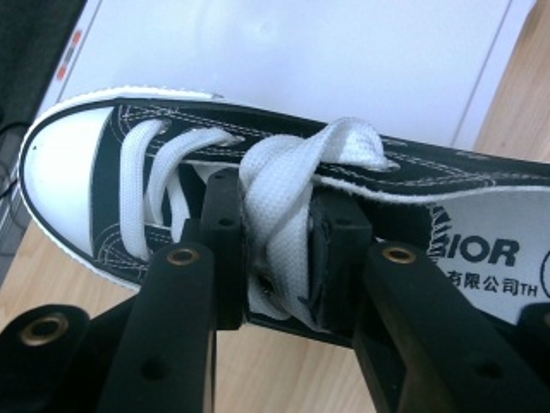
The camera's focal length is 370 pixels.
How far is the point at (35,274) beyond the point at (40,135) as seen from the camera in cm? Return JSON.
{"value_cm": 26.9}
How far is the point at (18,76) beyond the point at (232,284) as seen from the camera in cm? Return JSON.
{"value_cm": 115.9}
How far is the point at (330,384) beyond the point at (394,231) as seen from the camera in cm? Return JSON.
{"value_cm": 23.3}
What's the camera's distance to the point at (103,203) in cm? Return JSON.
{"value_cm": 14.1}
